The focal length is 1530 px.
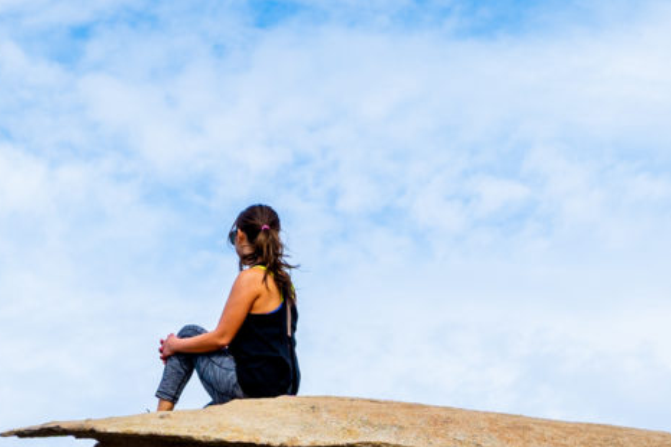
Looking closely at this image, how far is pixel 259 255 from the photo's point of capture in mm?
9950

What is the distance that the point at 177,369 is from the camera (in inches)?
396

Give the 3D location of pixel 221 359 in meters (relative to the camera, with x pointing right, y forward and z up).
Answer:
(-0.75, 9.98, -0.89)

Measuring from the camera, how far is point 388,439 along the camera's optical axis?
867cm

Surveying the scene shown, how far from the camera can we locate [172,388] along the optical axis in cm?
1002

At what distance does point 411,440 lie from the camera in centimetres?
870

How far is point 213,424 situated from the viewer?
8620mm

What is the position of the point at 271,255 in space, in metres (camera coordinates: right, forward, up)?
(-0.42, 9.93, -0.21)

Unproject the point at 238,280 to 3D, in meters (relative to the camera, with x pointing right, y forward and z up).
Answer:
(-0.63, 9.81, -0.37)

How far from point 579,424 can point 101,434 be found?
301 centimetres

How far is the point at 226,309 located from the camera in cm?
985

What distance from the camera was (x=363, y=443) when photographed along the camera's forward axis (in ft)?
28.3

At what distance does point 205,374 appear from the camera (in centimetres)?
1003
